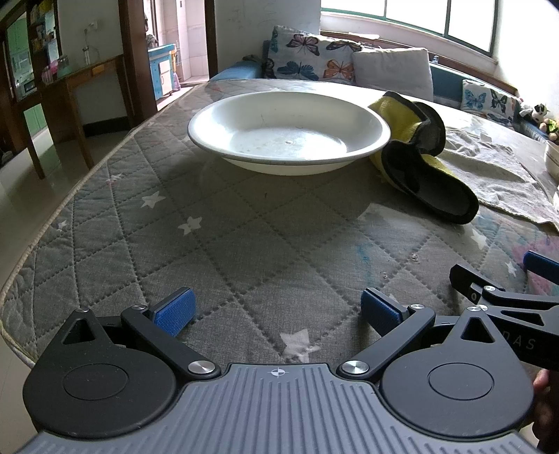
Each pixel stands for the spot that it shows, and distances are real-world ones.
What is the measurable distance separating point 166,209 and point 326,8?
8.520ft

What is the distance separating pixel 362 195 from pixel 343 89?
16.67 inches

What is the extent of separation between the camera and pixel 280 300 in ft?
0.516

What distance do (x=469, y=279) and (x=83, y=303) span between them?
10.56 inches

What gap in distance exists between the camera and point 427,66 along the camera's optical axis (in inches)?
51.87

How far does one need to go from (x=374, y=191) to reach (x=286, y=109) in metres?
0.191

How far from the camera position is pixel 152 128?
1.194ft

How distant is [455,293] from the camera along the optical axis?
155 millimetres

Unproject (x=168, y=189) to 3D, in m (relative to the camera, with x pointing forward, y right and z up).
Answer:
(0.241, -0.109, 0.040)

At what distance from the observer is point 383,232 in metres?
0.200

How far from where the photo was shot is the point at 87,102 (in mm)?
1827

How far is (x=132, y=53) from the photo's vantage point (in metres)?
1.572

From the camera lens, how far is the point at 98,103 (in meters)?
1.853

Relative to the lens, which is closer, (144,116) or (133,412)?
(133,412)

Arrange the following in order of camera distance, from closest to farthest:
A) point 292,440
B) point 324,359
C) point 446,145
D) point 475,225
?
point 292,440, point 324,359, point 475,225, point 446,145

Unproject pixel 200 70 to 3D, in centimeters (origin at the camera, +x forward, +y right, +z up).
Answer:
(339.3, -121.6, 247.8)

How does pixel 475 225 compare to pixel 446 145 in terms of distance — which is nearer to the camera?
pixel 475 225

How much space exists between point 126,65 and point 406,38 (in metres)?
2.538

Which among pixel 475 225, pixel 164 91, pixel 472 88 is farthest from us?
pixel 164 91

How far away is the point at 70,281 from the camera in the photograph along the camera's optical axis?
0.516 feet

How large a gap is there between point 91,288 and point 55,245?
0.283ft

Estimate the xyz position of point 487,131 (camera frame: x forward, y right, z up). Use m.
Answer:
(0.444, 0.502, 0.237)

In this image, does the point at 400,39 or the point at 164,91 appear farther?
the point at 164,91
